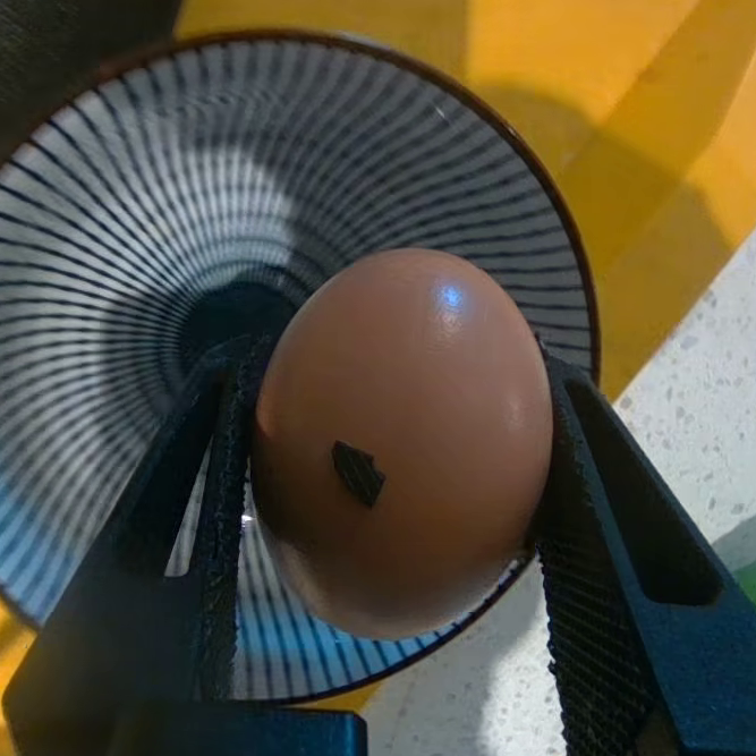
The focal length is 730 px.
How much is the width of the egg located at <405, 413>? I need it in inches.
1.5
